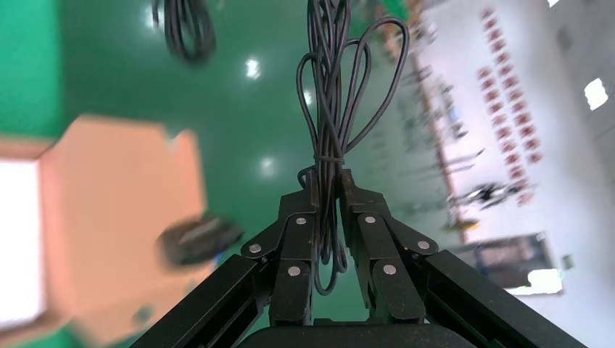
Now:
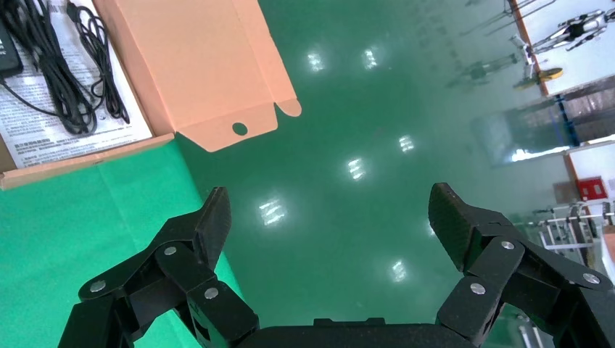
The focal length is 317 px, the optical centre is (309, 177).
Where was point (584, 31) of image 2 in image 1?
[493, 196]
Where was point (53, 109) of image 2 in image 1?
out of view
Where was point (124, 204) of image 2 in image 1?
out of view
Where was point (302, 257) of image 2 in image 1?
out of view
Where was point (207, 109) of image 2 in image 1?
[116, 288]
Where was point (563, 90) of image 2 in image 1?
[478, 240]
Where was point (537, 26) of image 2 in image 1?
[459, 183]
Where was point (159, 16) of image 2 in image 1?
[97, 193]
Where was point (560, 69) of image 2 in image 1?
[477, 222]
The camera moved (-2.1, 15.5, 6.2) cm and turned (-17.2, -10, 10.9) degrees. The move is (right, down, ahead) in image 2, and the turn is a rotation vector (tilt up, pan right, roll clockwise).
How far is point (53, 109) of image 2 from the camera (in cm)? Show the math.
Same point in image 1: out of view, so can't triangulate
Depth by eye ≈ 37.0 cm
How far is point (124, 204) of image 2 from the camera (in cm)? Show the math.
Same point in image 1: out of view, so can't triangulate
Depth by eye ≈ 40.0 cm
